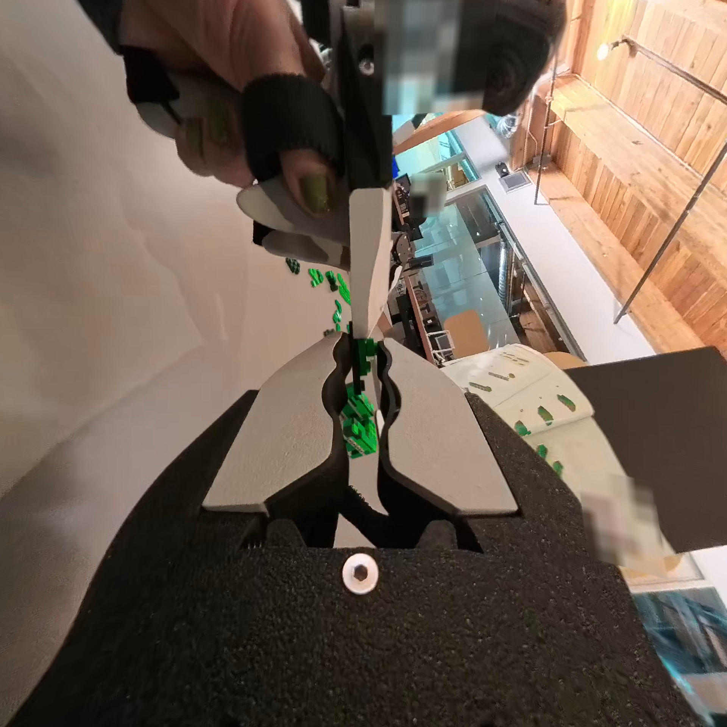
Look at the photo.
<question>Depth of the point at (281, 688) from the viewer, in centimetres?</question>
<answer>3.9 cm</answer>
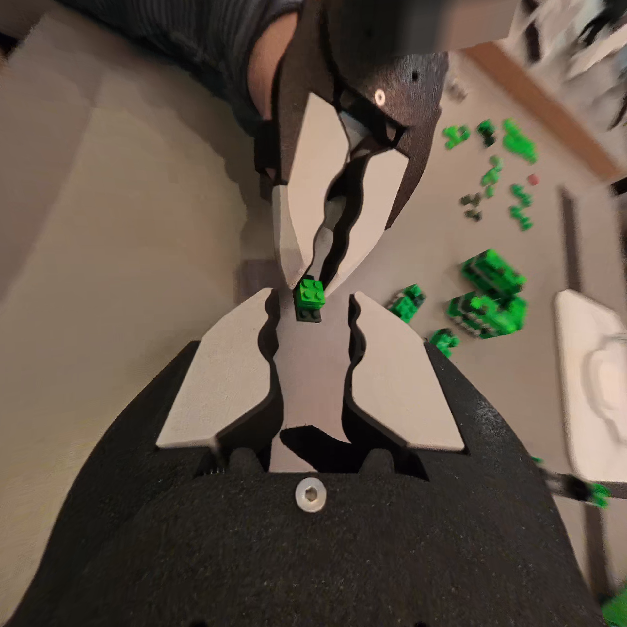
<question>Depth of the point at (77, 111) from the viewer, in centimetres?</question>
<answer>15.8 cm</answer>
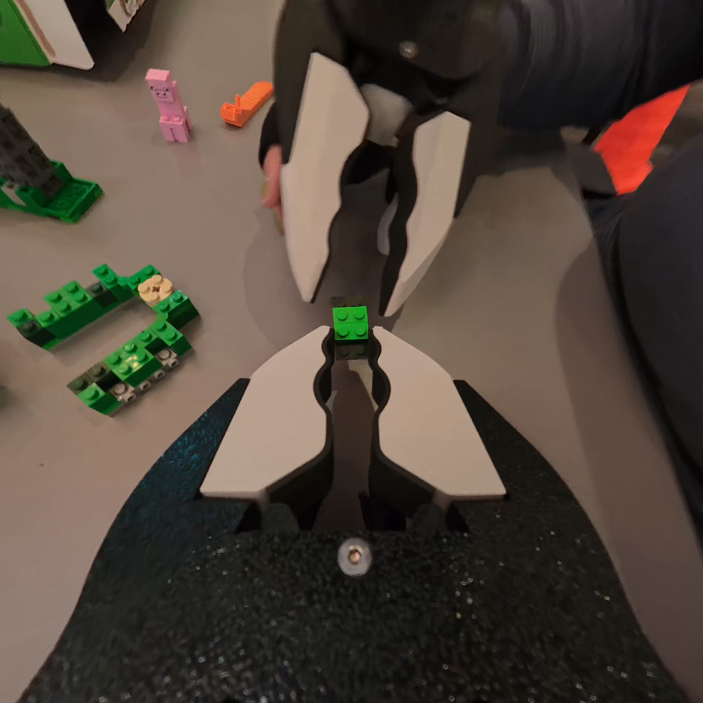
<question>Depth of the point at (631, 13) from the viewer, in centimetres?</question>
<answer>20.7 cm</answer>
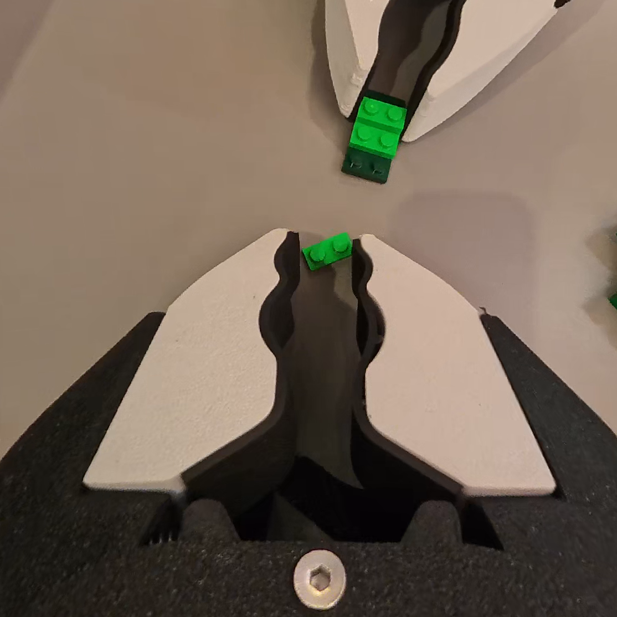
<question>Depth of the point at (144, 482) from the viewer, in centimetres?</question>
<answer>6.6 cm</answer>
